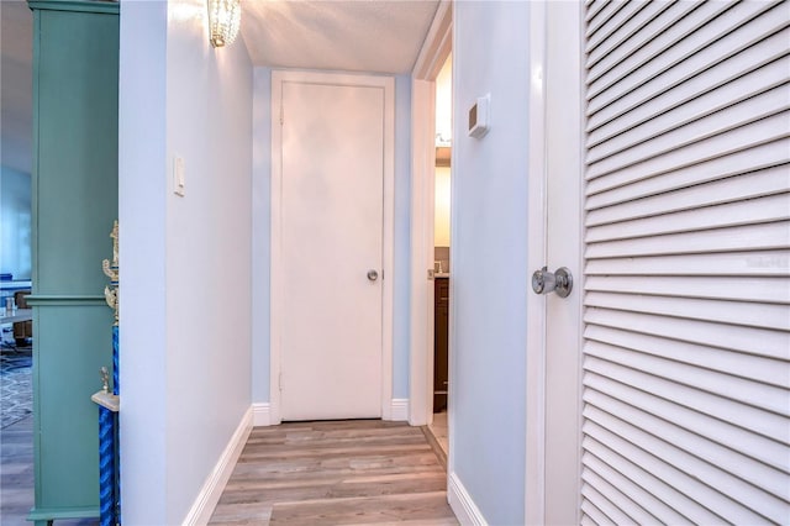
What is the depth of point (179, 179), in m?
1.299
